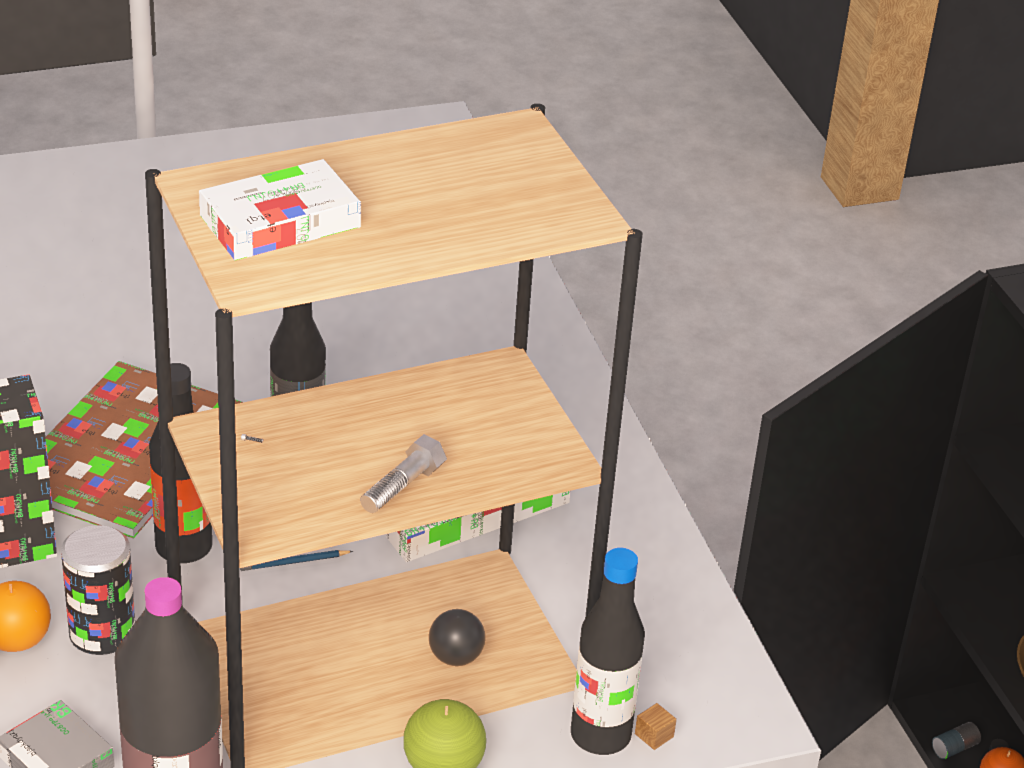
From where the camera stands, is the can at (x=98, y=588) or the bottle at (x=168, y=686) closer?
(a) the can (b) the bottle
b
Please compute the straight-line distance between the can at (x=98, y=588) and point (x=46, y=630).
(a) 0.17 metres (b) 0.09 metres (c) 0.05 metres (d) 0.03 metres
b
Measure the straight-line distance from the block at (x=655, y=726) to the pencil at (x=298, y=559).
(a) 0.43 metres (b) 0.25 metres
a
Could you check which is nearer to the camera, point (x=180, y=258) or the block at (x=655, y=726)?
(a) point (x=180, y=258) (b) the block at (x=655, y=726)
b
